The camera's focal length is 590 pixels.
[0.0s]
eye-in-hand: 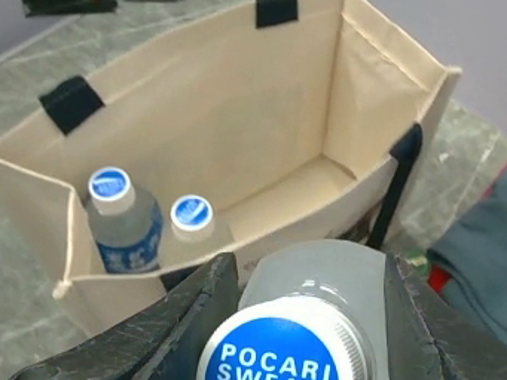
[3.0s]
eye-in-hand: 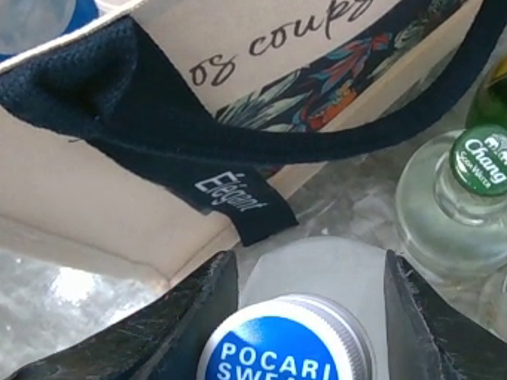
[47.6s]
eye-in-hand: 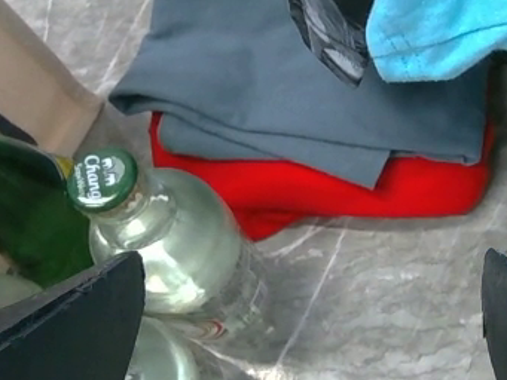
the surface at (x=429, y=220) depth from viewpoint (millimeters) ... 359
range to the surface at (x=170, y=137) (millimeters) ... 368
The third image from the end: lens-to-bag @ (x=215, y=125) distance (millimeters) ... 568
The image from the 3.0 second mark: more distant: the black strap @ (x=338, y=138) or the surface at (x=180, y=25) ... black strap @ (x=338, y=138)
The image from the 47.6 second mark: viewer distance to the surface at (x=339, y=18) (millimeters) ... 250
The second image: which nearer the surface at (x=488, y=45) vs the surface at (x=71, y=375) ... surface at (x=71, y=375)
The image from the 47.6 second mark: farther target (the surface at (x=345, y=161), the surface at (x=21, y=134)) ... surface at (x=21, y=134)
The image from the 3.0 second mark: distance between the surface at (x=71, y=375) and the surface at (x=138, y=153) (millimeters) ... 135
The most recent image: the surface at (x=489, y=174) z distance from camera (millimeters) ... 362
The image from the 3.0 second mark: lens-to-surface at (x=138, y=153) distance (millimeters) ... 207
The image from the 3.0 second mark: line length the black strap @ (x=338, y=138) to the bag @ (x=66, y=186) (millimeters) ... 107
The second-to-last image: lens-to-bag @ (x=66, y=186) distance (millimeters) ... 229
